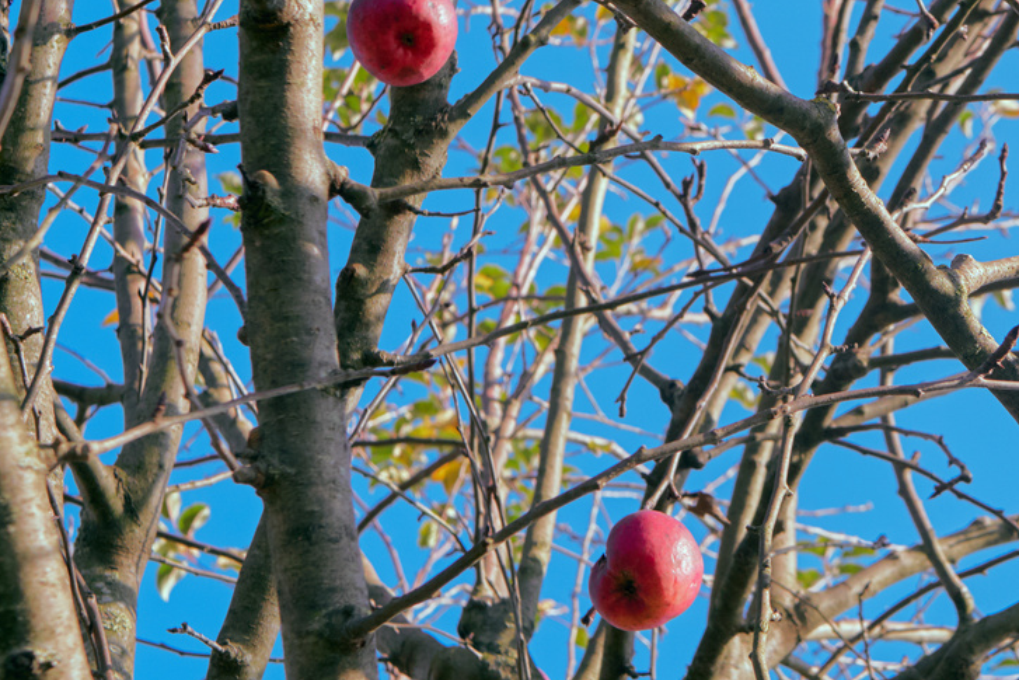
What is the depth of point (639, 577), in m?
2.086
